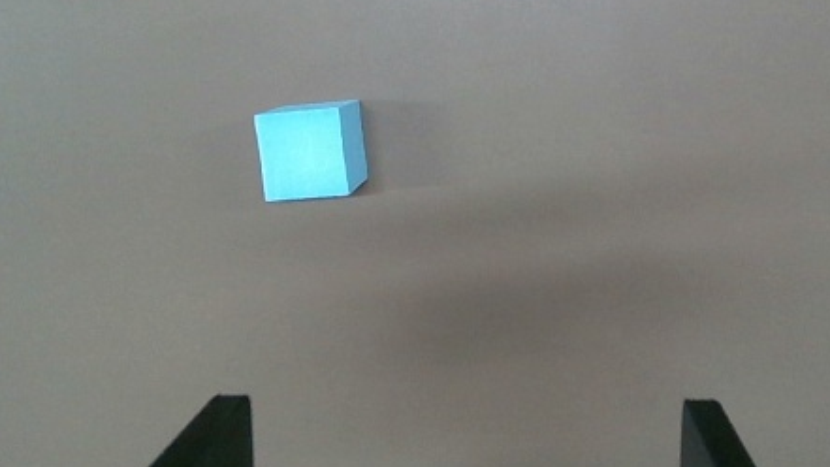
Given the wrist camera frame, should the end effector be moved up or down to point directly at the blue block at column 311, row 144?
up
Is the blue block at column 311, row 144 leftward or rightward of the gripper?
left
what depth is the blue block at column 311, row 144 at
Report lengths in m. Leave out the unit.
0.501
